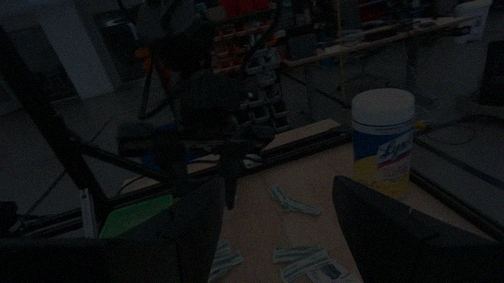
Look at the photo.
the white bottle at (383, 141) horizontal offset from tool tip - Right 22 cm
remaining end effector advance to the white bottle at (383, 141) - 33 cm
